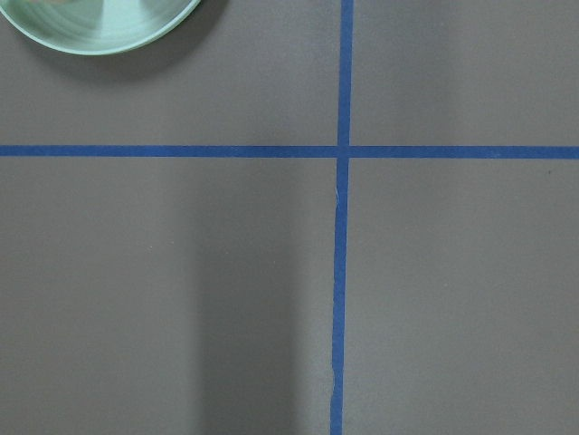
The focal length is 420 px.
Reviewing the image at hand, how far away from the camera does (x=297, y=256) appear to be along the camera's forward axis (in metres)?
0.36

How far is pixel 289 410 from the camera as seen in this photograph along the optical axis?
359 millimetres

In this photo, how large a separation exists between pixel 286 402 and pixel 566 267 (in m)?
0.26

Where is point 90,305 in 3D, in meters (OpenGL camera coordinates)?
(-0.181, -0.082, -0.379)

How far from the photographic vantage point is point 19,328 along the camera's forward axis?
0.39 m

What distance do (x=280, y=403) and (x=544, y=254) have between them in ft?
0.82

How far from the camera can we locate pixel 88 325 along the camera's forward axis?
0.38 meters

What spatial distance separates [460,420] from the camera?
34.3 centimetres

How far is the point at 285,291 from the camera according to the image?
0.36 meters

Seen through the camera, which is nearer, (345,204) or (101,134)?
(345,204)

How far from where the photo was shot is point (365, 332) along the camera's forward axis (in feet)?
1.15

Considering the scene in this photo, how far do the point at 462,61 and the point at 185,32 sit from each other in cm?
23.6

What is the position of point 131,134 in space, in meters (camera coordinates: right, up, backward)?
(-0.141, 0.073, -0.373)

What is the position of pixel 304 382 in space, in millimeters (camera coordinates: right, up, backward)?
(13, -143, -357)

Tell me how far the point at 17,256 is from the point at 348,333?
0.31 m

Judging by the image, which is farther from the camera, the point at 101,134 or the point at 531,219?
the point at 101,134

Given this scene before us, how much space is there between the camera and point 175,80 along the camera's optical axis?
0.37 m

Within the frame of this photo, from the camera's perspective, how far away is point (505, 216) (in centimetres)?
33.7

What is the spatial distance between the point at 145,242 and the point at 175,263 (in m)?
0.03

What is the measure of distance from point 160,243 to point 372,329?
19.8cm
